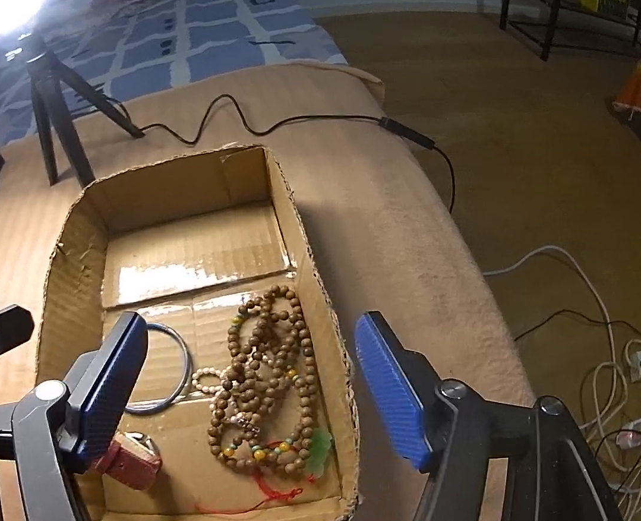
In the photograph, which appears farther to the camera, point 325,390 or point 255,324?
point 255,324

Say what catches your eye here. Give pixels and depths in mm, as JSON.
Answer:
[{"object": "cardboard box", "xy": [54, 302], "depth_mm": 200}]

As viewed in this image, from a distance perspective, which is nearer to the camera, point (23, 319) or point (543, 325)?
point (23, 319)

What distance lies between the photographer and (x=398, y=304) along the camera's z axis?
10.42 inches

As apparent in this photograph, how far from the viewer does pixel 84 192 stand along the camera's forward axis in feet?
0.803

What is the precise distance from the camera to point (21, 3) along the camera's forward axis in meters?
0.163

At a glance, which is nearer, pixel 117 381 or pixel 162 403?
pixel 117 381

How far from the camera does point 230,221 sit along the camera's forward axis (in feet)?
0.973

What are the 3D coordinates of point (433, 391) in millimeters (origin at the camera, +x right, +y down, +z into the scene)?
(29, 33, 85)

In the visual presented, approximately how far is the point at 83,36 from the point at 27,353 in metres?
0.908

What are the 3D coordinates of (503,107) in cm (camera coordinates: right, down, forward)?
(59.0, -44.5, 96.4)

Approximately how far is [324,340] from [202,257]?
0.128 m

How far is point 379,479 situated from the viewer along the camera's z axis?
0.645ft

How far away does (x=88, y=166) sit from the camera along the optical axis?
29.7cm

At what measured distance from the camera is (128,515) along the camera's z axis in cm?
16.7

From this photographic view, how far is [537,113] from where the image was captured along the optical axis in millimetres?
952

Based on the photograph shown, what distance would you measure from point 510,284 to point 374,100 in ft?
1.442

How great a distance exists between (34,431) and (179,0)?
1092mm
